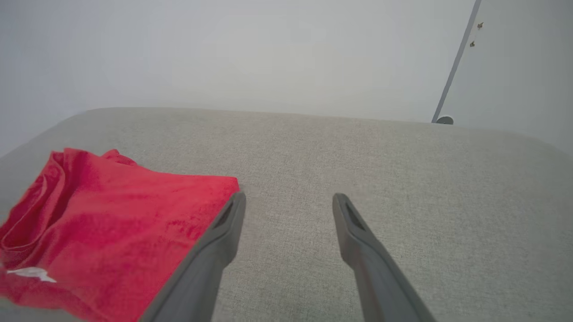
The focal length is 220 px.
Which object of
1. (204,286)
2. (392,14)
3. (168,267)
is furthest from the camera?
(392,14)

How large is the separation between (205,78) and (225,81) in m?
0.067

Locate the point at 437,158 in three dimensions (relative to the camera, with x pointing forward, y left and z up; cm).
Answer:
(30.0, -20.7, 2.6)

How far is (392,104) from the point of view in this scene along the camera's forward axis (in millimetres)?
569

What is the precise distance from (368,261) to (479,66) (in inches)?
26.68

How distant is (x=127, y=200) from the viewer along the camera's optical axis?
0.713ft

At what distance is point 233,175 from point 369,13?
1.486ft

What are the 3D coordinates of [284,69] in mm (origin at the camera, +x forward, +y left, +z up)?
(577, 5, 285)

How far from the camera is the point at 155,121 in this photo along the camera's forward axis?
452 millimetres

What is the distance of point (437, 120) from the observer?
619mm

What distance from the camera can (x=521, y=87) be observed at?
1.669ft

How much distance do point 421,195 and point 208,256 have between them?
0.837 feet

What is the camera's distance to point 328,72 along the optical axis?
557 mm

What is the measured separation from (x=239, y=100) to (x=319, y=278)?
23.59 inches

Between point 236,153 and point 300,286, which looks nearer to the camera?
point 300,286

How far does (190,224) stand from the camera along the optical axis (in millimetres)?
204

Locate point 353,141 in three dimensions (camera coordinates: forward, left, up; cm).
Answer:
(34.2, -10.4, 5.7)

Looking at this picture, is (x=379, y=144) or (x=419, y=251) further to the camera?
(x=379, y=144)

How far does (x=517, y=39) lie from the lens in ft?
1.483

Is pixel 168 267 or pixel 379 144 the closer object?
pixel 168 267

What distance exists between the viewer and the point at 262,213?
24.7 cm

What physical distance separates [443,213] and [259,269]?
0.657ft

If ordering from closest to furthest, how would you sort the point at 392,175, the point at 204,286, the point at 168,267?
the point at 204,286 < the point at 168,267 < the point at 392,175
